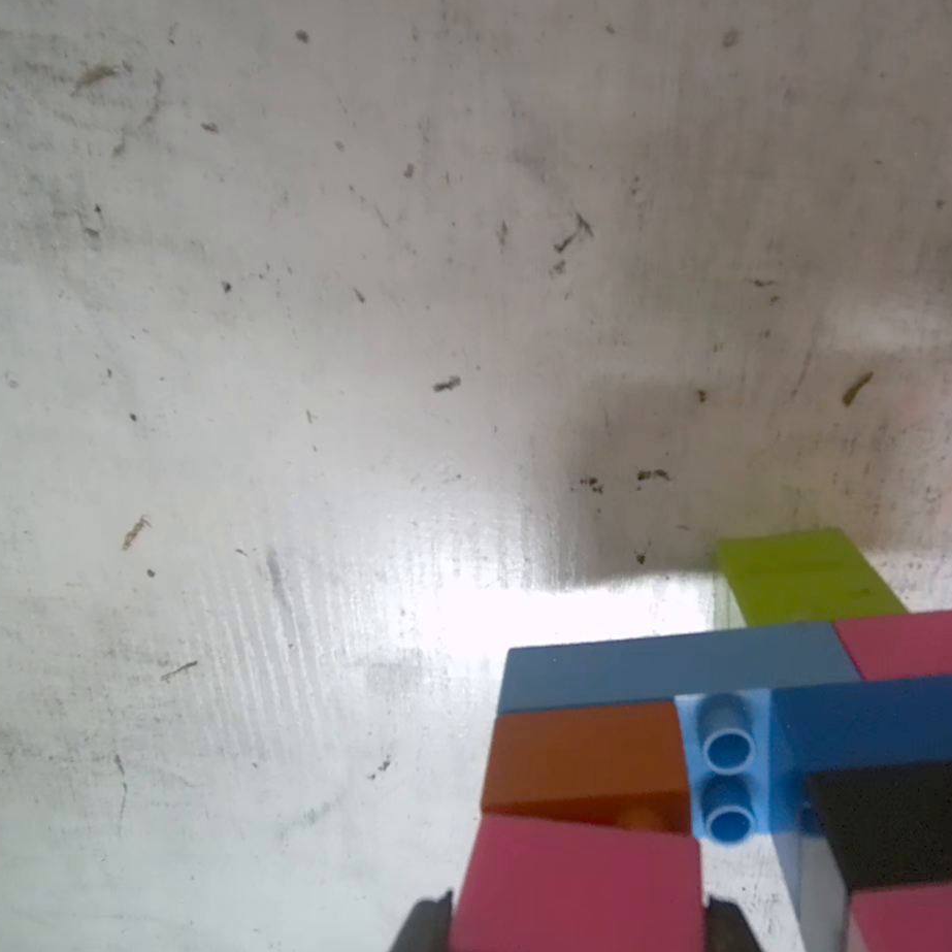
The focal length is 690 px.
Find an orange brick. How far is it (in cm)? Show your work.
Pixel: (583, 765)
Edge pixels: (491, 749), (686, 768)
Span in the image = √((686 - 491)² + (768 - 749)²) = 196 px
Actual span ≈ 3.2 cm
Distance from the camera = focal length × actual span / span in the image = 690 × 3.2 / 196 = 11.3 cm
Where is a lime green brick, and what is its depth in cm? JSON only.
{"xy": [802, 577], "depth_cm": 15.6}
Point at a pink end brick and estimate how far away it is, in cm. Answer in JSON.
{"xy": [576, 938], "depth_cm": 8.5}
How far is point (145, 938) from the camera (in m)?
0.224
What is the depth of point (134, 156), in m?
0.137
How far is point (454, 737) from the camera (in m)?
0.193
